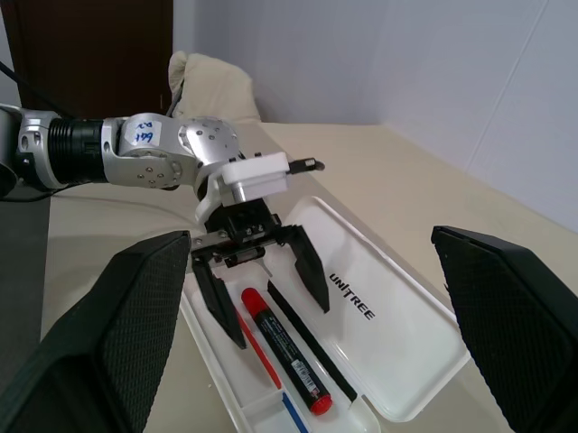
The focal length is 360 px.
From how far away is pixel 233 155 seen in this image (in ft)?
1.016

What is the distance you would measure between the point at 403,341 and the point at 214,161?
0.219m

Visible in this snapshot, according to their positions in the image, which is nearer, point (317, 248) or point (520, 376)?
point (520, 376)

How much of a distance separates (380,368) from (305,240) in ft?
0.409

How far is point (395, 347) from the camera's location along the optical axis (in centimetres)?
29.6

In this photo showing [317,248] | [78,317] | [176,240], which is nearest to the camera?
[78,317]

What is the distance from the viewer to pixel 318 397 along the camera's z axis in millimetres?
267

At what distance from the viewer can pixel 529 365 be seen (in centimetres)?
6.4

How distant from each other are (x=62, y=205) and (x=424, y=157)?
735 mm

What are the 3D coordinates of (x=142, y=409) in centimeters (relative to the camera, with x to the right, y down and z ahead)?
(-2.8, 3.8, 6.8)

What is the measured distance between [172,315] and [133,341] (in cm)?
2.1

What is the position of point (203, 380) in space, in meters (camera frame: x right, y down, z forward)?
(-0.062, 0.127, 0.272)

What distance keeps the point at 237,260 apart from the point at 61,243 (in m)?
0.199

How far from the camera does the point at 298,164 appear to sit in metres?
0.275

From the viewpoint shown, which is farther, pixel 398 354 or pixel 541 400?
pixel 398 354

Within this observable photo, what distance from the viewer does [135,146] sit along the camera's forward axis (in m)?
0.286

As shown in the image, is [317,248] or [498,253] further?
[317,248]

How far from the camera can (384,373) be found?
292mm

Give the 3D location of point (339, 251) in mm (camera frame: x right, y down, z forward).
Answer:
(53, 35, 347)

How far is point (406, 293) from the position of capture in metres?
0.301

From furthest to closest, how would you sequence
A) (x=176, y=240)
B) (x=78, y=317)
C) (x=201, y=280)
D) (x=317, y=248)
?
(x=317, y=248) > (x=201, y=280) > (x=176, y=240) > (x=78, y=317)

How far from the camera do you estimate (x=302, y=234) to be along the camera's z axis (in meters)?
0.319

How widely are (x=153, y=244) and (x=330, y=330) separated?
27.4 centimetres
